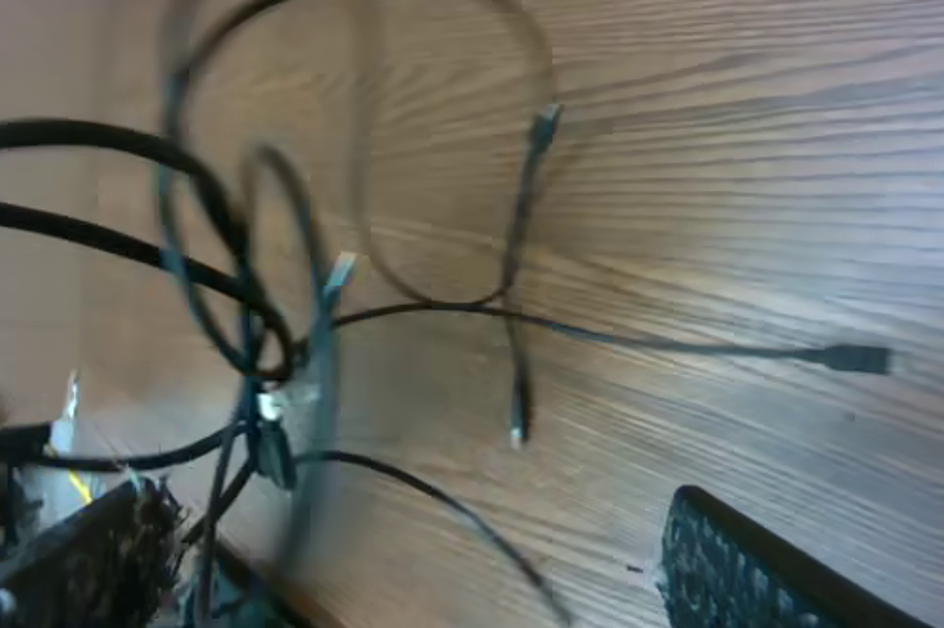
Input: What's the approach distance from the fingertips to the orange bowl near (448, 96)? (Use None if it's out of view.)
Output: None
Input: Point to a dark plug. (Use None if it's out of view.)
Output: (857, 354)
